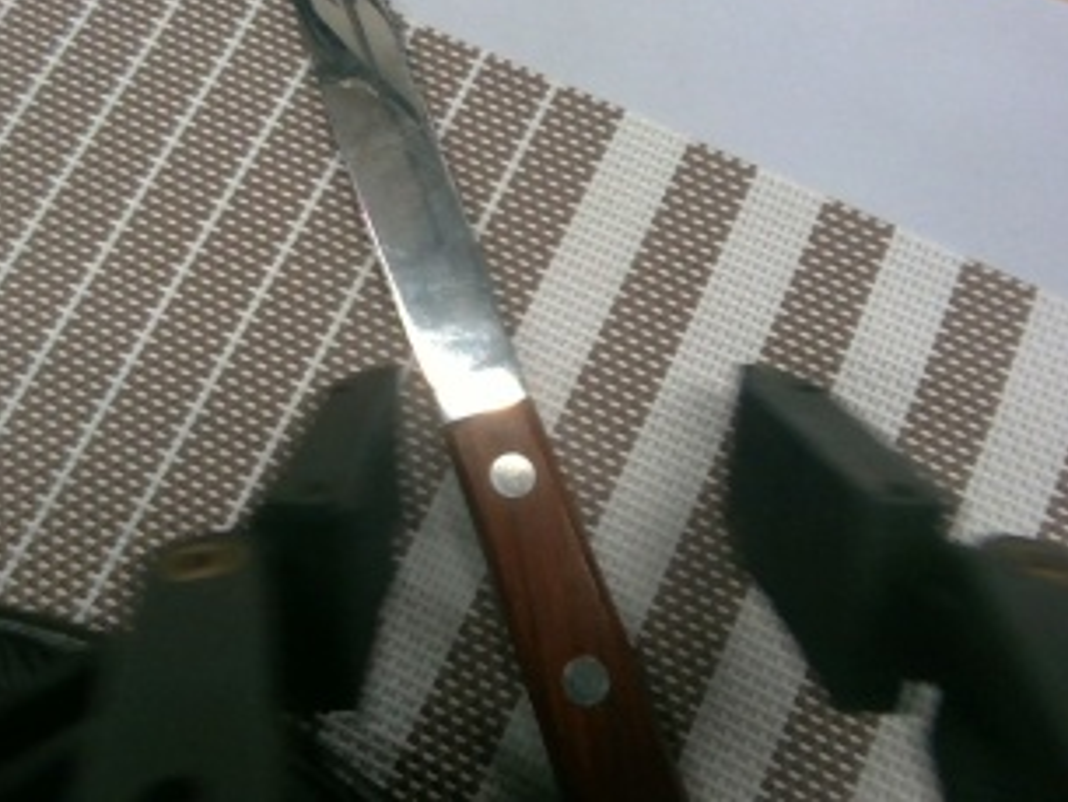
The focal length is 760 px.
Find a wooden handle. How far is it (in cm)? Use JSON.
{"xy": [576, 656], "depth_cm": 8.6}
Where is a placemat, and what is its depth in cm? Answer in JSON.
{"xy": [71, 302], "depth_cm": 11.5}
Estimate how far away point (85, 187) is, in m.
0.12
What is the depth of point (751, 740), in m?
0.10
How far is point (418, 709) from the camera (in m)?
0.10
